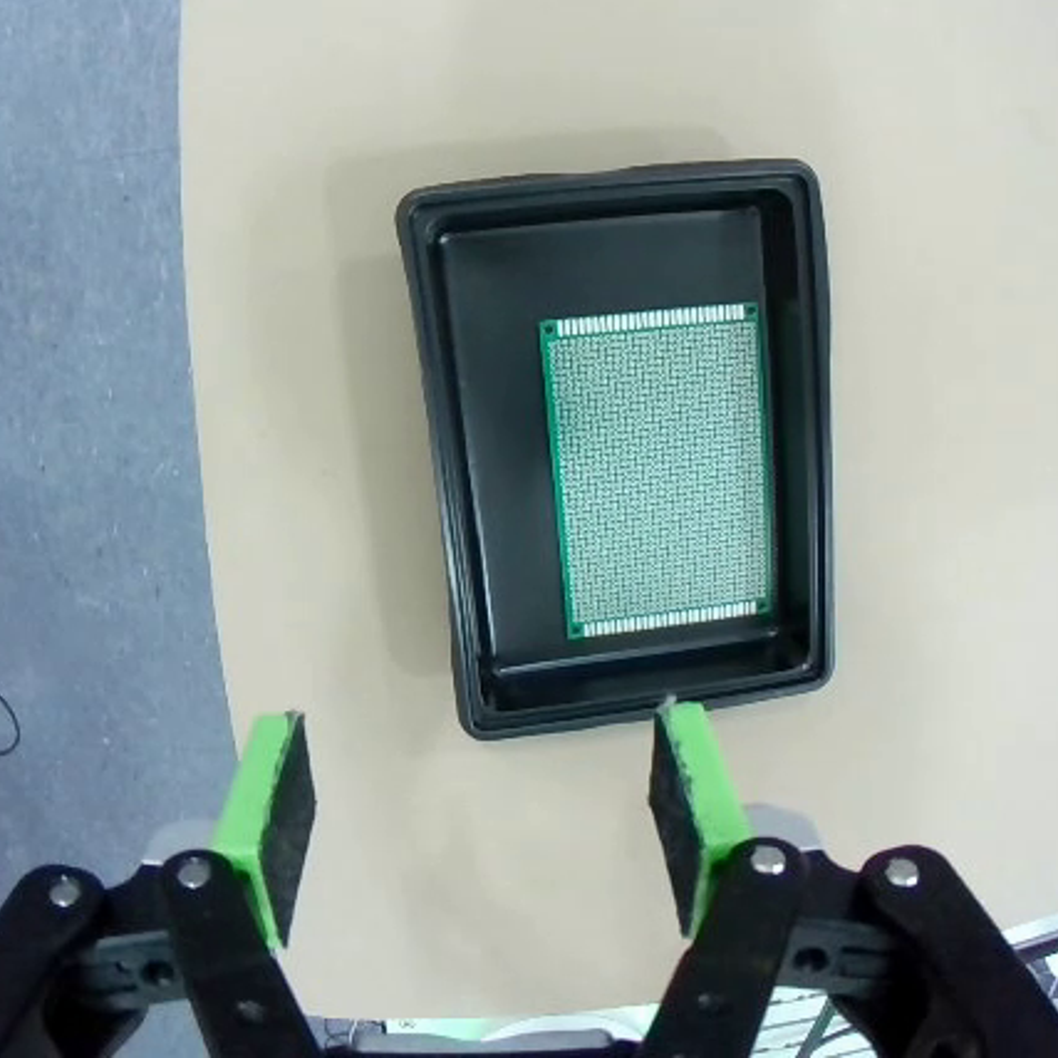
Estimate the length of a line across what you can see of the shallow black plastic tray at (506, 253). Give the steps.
Physical size: about 13.3 cm
Edge pixels: (435, 465), (825, 417)
Size in the image = sqrt((825 - 435)^2 + (465 - 417)^2) = 393 px
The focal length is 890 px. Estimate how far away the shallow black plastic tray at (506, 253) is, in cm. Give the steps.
Depth = focal length * physical size / size in the image = 890 * 13.3 / 393 = 30.1 cm
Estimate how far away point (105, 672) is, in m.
1.28
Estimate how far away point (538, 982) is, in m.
0.38
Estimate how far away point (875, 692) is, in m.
0.35
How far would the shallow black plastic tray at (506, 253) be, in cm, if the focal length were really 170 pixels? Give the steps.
Depth = focal length * physical size / size in the image = 170 * 13.3 / 393 = 5.8 cm
